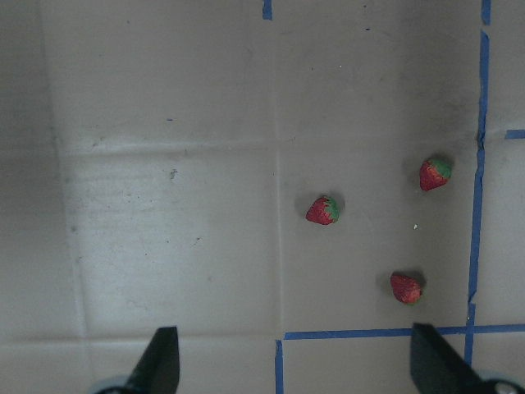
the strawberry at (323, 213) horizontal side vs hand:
Right.
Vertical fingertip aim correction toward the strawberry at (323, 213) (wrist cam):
Up.
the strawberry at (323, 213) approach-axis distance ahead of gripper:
26.1 centimeters.
